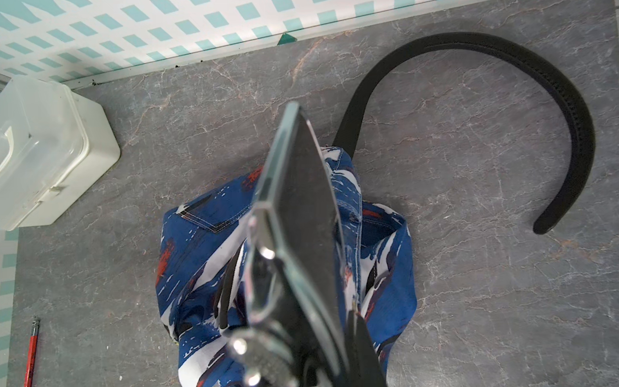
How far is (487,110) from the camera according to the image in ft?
1.164

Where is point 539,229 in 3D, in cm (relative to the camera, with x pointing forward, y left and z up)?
(32.3, -28.3, -4.2)

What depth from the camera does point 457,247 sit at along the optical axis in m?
0.347

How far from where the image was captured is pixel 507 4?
0.363 metres

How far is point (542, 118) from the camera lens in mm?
336

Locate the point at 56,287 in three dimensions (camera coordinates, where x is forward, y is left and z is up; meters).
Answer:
(0.559, 0.540, -0.188)

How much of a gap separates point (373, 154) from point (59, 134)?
1.747 ft

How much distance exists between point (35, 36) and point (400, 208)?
0.716 m

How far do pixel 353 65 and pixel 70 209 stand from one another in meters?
0.646

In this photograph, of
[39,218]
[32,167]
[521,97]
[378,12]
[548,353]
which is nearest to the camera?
[548,353]

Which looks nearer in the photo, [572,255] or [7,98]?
[572,255]

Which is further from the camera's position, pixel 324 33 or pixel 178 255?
pixel 324 33

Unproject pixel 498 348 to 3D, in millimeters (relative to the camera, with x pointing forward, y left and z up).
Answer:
(323, -234, -179)

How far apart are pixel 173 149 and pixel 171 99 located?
9.6 centimetres

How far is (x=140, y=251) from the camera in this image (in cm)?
49.8

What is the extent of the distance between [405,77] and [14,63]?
0.815m

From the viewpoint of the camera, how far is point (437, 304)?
347 mm

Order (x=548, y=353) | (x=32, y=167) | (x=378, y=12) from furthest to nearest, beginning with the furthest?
(x=32, y=167) → (x=378, y=12) → (x=548, y=353)

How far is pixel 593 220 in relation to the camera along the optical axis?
311 millimetres

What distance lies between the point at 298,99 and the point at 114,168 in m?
0.408

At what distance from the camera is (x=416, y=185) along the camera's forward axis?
37.0 cm

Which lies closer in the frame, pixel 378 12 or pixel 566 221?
pixel 566 221

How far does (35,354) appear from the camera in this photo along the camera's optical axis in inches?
21.93
